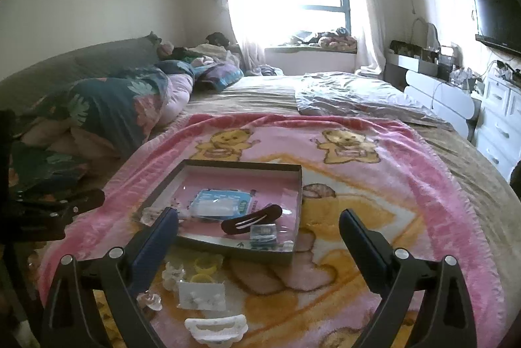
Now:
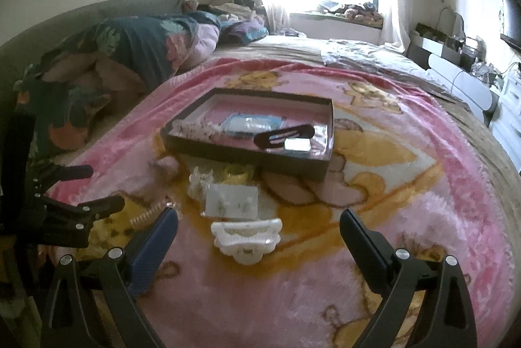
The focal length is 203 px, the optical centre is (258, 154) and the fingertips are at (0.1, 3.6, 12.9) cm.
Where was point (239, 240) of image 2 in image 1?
[208, 335]
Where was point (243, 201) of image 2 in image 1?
[212, 297]
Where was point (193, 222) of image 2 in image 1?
[171, 314]
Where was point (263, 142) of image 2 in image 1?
[231, 228]
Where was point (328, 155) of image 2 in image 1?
[292, 245]
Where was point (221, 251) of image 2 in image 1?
[196, 340]
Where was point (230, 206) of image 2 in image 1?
[200, 302]
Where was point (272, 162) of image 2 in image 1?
[238, 254]
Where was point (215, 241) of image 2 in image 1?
[190, 332]
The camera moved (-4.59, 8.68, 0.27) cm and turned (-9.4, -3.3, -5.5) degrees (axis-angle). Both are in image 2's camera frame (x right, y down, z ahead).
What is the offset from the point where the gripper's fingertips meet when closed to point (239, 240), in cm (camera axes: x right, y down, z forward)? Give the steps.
Same point in image 1: (208, 335)
Lens distortion: too large to triangulate
Depth by eye ≈ 18.9 cm
Right of the camera ≈ -1.9 cm
Down from the camera ≈ 8.6 cm
Offset = (right, down, depth) − fingertips = (-1.9, 8.6, 18.9) − (0.1, 3.6, 12.9) = (-2.0, 5.0, 6.0) cm
Between the fingers? no
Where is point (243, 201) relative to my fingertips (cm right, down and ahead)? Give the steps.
Same point in image 1: (212, 297)
Lens distortion: too large to triangulate
Depth by eye ≈ 24.1 cm
Right of the camera = (x − centre x) × depth ÷ focal length = (243 − 258) × 24.1 ÷ 203 = -1.8 cm
Down from the camera = (y − centre y) × depth ÷ focal length = (201 − 154) × 24.1 ÷ 203 = 5.6 cm
Offset = (right, down, depth) − fingertips = (-1.8, 5.6, 24.1) − (0.1, 3.6, 12.9) = (-1.9, 2.0, 11.2) cm
Between the fingers? no
